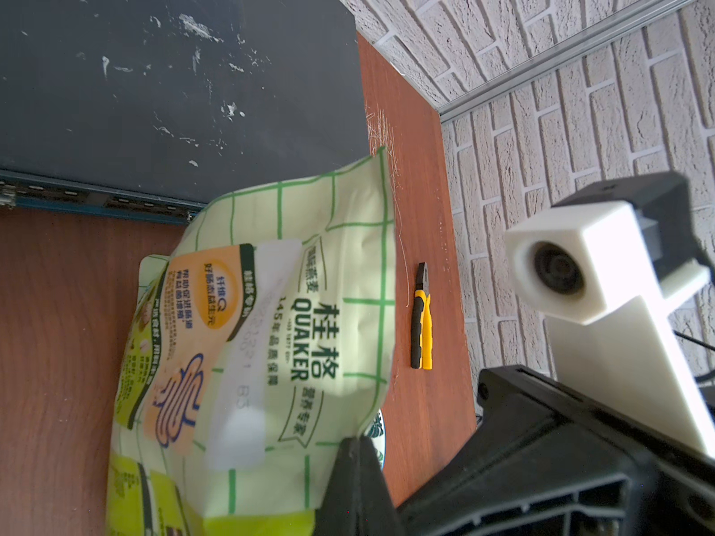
**Question:** How much extra depth does the point at (412, 169) have over the point at (680, 256)? Round it.
**Answer:** Roughly 50 centimetres farther from the camera.

**Question:** How much extra depth does the point at (31, 447) have over the point at (588, 285)? Round it.
**Answer:** Roughly 8 centimetres farther from the camera.

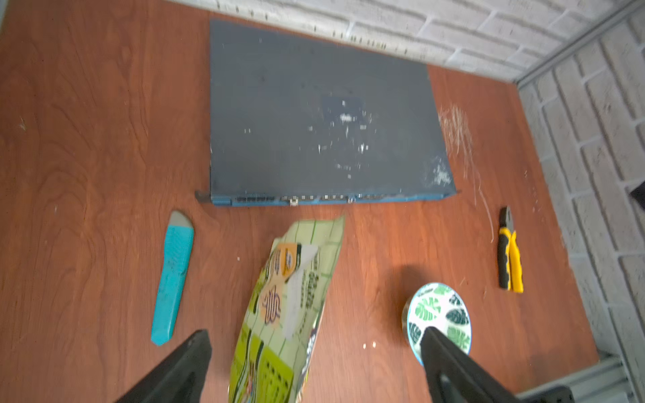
**Question:** How much extra depth does the point at (501, 174) have over the point at (172, 384)? Round it.
**Answer:** Roughly 49 centimetres farther from the camera.

**Question:** How much extra depth does the point at (350, 373) have over the point at (462, 366)? Round it.
**Answer:** Roughly 28 centimetres farther from the camera.

